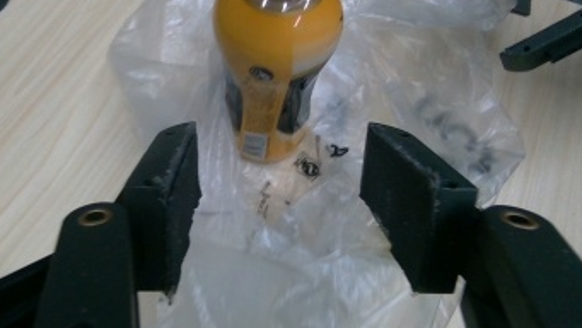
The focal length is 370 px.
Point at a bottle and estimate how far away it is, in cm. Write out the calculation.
Location: (279, 52)
Edge pixels: (219, 43), (337, 43)
Size in the image = 337 - 219 = 118 px
True size ≈ 5.2 cm
Depth = focal length · true size / size in the image = 370 · 5.2 / 118 = 16.3 cm
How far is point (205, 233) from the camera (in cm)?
24.4
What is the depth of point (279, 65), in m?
0.159
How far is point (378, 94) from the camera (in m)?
0.289
